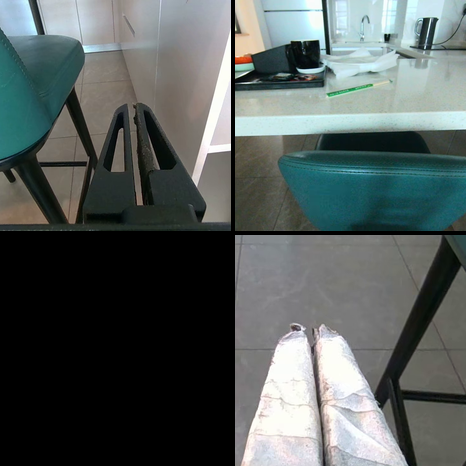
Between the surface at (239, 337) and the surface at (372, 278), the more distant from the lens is the surface at (372, 278).
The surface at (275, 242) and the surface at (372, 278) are 0.42 m apart.
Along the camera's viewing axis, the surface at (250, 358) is 1.05 m out.
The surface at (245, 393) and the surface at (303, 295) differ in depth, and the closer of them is the surface at (245, 393).
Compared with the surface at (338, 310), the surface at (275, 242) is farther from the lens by 0.27 m.
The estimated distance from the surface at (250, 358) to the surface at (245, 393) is 0.13 m.
